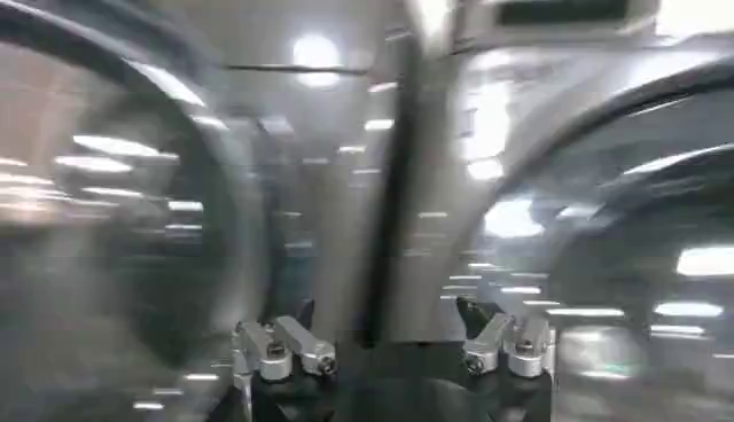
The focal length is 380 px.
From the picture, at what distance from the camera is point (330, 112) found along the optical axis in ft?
1.803

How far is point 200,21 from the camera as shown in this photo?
1.939 feet

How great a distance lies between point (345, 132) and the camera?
21.57 inches

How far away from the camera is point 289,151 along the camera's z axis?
22.03 inches

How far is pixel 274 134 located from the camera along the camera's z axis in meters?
0.563
